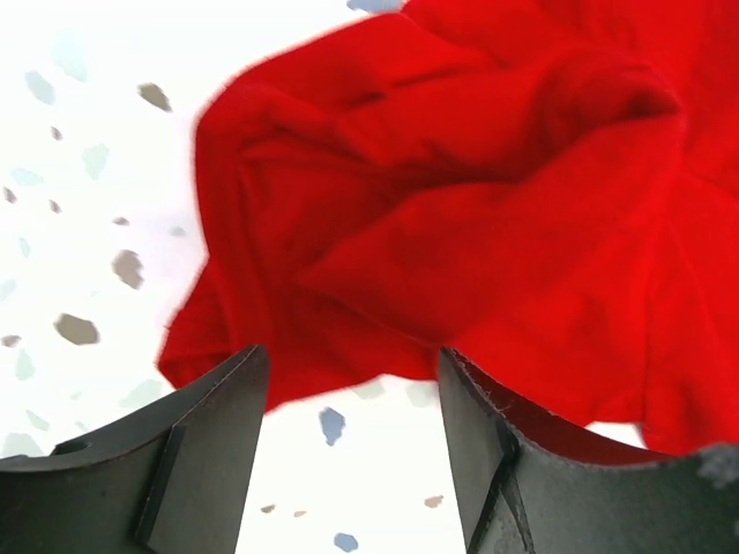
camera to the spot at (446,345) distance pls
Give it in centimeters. 15.8
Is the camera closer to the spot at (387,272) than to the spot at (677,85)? yep
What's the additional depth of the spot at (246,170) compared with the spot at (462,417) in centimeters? 5.8
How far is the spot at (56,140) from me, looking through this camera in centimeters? 17.5
